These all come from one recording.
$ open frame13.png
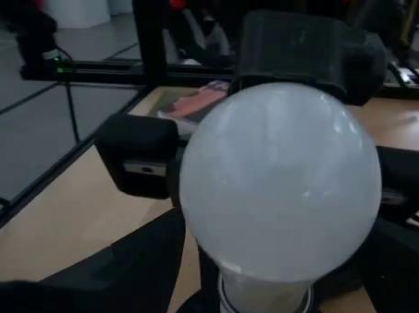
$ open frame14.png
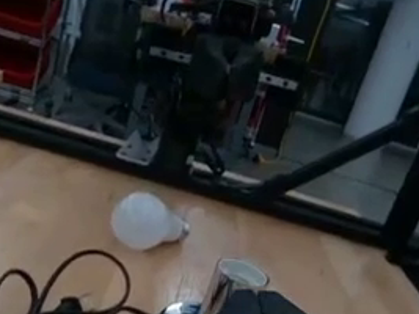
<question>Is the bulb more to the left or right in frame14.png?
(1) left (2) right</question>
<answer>(1)</answer>
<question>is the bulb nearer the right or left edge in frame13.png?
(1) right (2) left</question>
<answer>(1)</answer>
